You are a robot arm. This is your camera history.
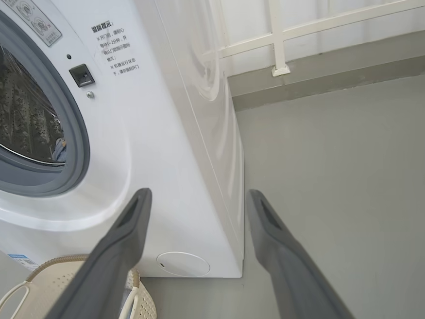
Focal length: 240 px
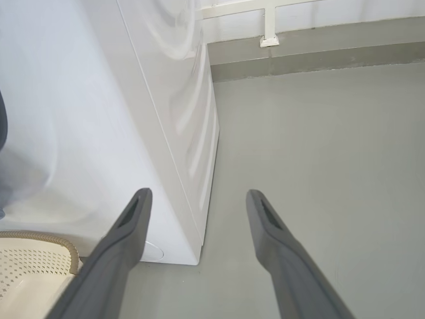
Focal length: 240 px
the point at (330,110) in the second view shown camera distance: 684 millimetres.
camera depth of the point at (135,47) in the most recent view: 200 millimetres.
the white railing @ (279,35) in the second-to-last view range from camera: 898 millimetres.
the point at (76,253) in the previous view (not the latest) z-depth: 477 millimetres.
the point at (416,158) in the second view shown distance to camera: 526 millimetres.
